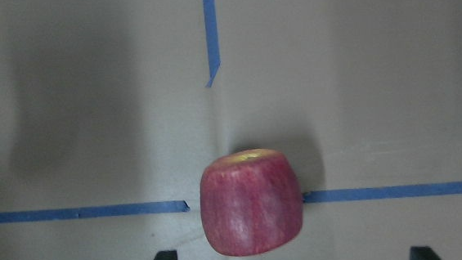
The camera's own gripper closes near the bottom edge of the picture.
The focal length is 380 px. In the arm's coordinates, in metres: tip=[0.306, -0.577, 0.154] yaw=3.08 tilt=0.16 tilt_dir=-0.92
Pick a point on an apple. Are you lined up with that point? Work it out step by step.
Apple: pixel (252, 203)
Where the gripper would land: (297, 201)
Gap right in the picture ≈ -0.030 m
Gap up in the picture ≈ 0.003 m
Picture right, in the arm's axes = (cos(yaw), sin(yaw)) = (cos(3.08), sin(3.08)) = (-0.998, 0.062)
Picture up, in the arm's axes = (-sin(yaw), cos(yaw)) = (-0.062, -0.998)
Move = gap right × picture right + gap up × picture up = -0.030 × (-0.998, 0.062) + 0.003 × (-0.062, -0.998) = (0.030, -0.005) m
New position = tip + move = (0.306, -0.577) + (0.030, -0.005) = (0.336, -0.582) m
Distance to move = √(0.030² + (-0.005)²) = 0.030 m
Lined up (within 0.02 m)? 0.030 ≥ 0.02, so no
